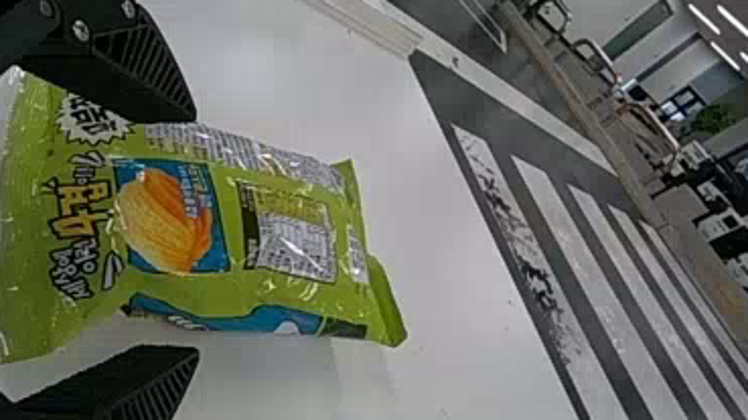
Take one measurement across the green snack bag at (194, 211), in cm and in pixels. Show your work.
True size ≈ 21.1 cm
Endpoints: (2, 218), (360, 205)
Size in the image = √((360 − 2)² + (218 − 205)²) = 358 px
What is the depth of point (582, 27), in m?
10.81
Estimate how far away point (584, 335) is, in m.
2.45
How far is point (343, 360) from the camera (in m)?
0.32
